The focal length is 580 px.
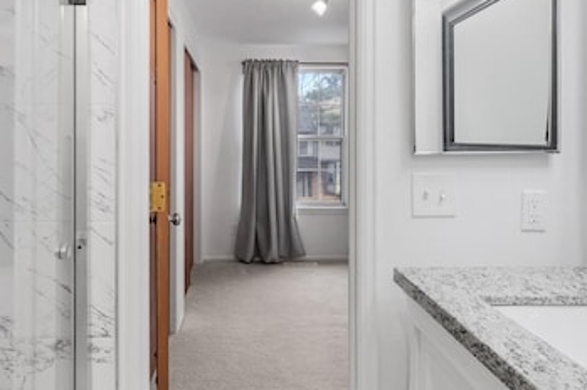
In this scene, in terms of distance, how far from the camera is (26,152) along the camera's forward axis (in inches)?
57.2

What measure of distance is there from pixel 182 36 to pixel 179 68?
262mm

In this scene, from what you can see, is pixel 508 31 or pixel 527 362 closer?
pixel 527 362

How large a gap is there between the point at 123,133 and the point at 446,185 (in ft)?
3.15

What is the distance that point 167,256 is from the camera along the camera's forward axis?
220 cm

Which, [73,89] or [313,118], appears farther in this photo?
[313,118]

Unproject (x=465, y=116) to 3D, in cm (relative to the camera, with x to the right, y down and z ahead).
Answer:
(49, -23, 171)

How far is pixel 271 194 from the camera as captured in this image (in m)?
6.20

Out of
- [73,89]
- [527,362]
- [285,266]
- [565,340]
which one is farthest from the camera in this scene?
[285,266]

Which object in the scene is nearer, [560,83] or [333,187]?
[560,83]

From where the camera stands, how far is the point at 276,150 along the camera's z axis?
6.23m

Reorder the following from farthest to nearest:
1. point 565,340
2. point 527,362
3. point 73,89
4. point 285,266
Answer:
point 285,266
point 73,89
point 565,340
point 527,362

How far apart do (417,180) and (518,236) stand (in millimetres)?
349

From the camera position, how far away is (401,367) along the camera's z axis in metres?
1.78

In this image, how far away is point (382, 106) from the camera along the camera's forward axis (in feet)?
5.60

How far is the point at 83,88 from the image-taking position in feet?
5.27

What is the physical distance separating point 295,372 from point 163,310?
135cm

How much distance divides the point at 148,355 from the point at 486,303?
98 centimetres

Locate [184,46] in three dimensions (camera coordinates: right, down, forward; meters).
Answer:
(-0.89, -1.21, 4.57)

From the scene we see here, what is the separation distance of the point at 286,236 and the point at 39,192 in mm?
4863

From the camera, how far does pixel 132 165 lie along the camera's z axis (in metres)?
1.67

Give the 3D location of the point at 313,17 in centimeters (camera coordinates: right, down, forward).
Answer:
(18, -163, 521)

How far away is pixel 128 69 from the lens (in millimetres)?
1640
